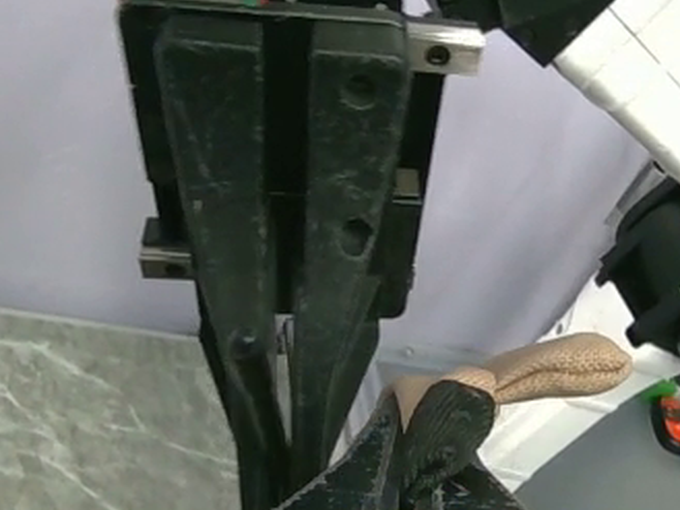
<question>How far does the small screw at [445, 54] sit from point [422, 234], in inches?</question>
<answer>About 23.5 inches</answer>
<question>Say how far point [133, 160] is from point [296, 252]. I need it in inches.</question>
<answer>About 20.6 inches</answer>
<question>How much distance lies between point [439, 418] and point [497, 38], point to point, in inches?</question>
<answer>About 23.0 inches</answer>
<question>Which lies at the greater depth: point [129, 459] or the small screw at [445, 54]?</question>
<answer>Point [129, 459]</answer>
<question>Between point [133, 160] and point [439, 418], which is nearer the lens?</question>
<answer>Point [439, 418]</answer>
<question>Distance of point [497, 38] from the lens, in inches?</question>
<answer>About 26.0 inches</answer>
